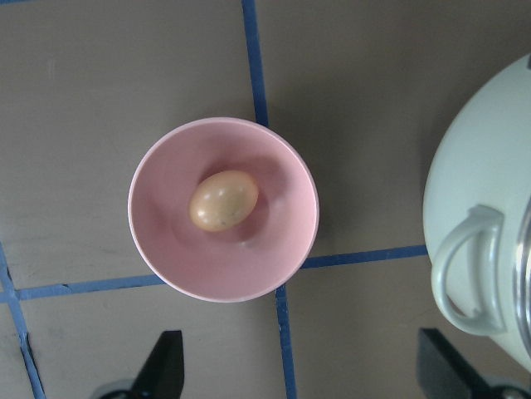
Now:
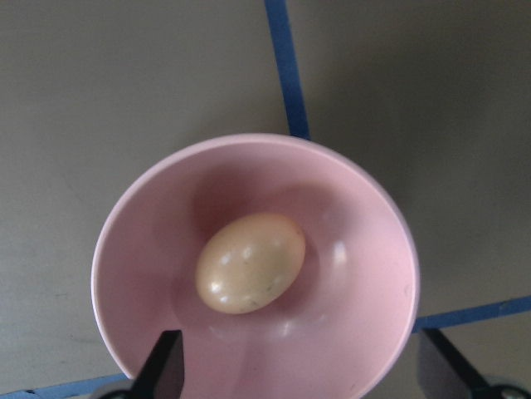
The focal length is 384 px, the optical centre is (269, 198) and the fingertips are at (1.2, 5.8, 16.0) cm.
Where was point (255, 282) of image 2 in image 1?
[225, 211]
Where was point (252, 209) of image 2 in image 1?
[229, 170]
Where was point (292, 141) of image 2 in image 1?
[258, 127]
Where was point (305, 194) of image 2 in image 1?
[263, 163]
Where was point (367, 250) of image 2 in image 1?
[295, 199]
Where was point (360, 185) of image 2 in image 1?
[294, 161]
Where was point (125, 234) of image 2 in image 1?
[150, 172]
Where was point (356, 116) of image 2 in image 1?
[298, 118]
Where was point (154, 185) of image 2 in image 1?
[171, 142]
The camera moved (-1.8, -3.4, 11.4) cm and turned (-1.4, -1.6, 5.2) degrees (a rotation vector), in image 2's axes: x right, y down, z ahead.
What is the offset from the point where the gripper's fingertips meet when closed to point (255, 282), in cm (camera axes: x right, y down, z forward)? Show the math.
Same point in image 1: (225, 211)
Lens distortion: small
With the camera's turn undone = (225, 211) rotated by (1.4, 1.6, -5.2) degrees = (237, 205)
Parallax in y = 205 - 282 = -77 px
Pixels from centre = 205 - 198 = 7 px
Depth = (focal length * move down - pixels from centre * move ahead) / parallax = (384 * (-3.4) - 7 * 11.4) / (-77) = (-1305.6 - 79.8) / (-77) = -1385.4 / (-77) = 18.0 cm
Right of the camera = (x - centre x) * depth / focal length = (255 - 269) * 18.0 / 384 = -0.7 cm
Down from the camera = (y - centre y) * depth / focal length = (282 - 198) * 18.0 / 384 = 3.9 cm
Offset = (right, down, depth) - fingertips = (-0.7, 3.9, 18.0) - (1.2, 5.8, 16.0) = (-1.9, -1.9, 2.0) cm
If I closed now, would that point be between the fingertips? no
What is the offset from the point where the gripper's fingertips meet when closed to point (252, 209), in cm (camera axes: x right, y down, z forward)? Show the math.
Same point in image 1: (229, 170)
Lens distortion: small
With the camera's turn undone = (229, 170) rotated by (1.4, 1.6, -5.2) degrees = (237, 164)
Parallax in y = 164 - 209 = -45 px
Pixels from centre = 164 - 198 = -34 px
Depth = (focal length * move down - pixels from centre * move ahead) / parallax = (384 * (-3.4) - (-34) * 11.4) / (-45) = (-1305.6 - (-387.6)) / (-45) = -918 / (-45) = 20.4 cm
Right of the camera = (x - centre x) * depth / focal length = (252 - 269) * 20.4 / 384 = -0.9 cm
Down from the camera = (y - centre y) * depth / focal length = (209 - 198) * 20.4 / 384 = 0.6 cm
Offset = (right, down, depth) - fingertips = (-0.9, 0.6, 20.4) - (1.2, 5.8, 16.0) = (-2.1, -5.2, 4.4) cm
If I closed now, would that point be between the fingertips? no
